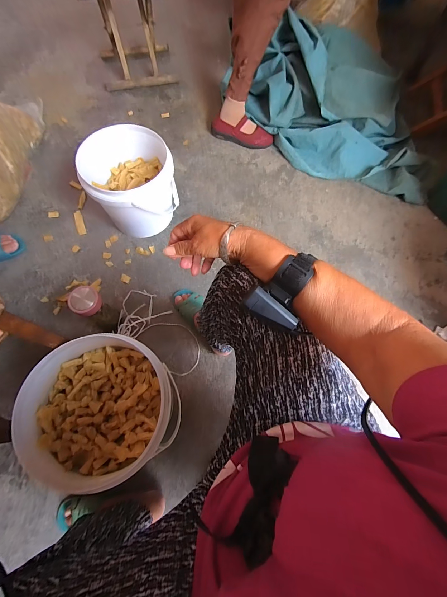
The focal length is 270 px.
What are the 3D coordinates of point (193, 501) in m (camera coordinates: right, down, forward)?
(-0.039, 0.266, 0.356)

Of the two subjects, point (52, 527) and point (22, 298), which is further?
point (22, 298)

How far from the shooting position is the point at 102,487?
1.488ft

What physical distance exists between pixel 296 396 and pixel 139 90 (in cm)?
135.8

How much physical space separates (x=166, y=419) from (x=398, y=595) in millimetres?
403

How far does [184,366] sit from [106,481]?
0.330 metres

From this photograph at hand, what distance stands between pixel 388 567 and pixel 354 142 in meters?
1.133

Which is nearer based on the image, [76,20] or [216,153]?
[216,153]

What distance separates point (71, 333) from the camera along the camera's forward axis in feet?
2.545

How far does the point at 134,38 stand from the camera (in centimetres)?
112.8

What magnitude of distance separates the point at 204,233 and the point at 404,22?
1969mm

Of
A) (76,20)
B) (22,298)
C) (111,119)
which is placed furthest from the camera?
(76,20)

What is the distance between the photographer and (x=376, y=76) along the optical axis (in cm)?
100.6

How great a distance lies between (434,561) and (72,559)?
16.20 inches

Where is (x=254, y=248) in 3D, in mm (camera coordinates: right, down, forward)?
(37, -61, 331)

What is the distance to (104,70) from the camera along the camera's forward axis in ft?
3.806

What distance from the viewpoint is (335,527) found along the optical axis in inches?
7.55

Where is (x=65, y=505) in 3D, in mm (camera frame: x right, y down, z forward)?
(-356, 466, 611)

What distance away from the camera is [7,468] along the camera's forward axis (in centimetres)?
64.3

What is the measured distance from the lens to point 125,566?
1.033 ft

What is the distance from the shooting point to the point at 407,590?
14.5 centimetres

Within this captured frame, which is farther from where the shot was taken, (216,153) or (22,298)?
(216,153)

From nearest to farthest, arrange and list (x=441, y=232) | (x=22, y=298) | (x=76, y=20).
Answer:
(x=22, y=298) < (x=441, y=232) < (x=76, y=20)
